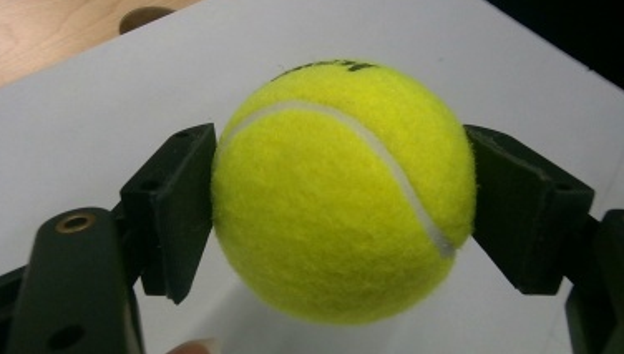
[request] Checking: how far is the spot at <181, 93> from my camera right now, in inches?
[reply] 8.4
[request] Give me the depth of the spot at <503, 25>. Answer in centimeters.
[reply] 32.4
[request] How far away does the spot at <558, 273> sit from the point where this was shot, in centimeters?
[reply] 8.1
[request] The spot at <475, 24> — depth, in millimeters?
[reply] 317
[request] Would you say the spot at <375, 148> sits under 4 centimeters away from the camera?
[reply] No
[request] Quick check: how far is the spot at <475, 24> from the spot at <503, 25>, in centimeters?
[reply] 3.0
